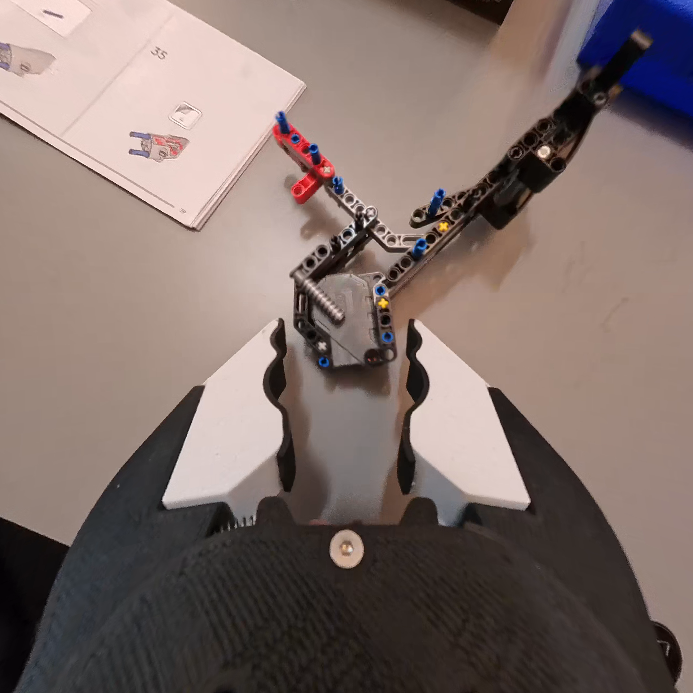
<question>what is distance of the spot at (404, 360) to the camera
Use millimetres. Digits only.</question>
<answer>177</answer>
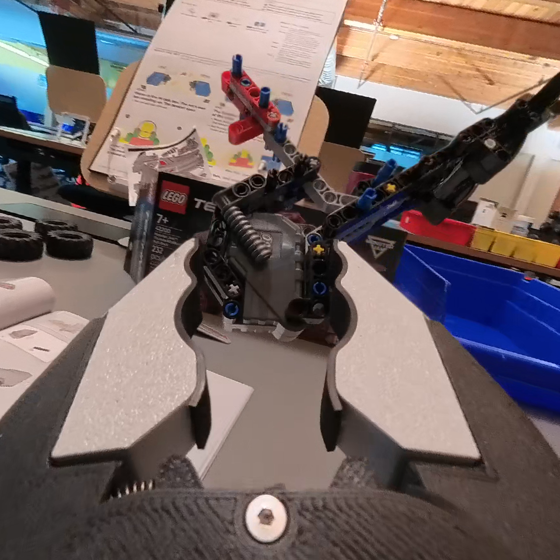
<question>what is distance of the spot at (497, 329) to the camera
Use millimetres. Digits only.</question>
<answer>612</answer>
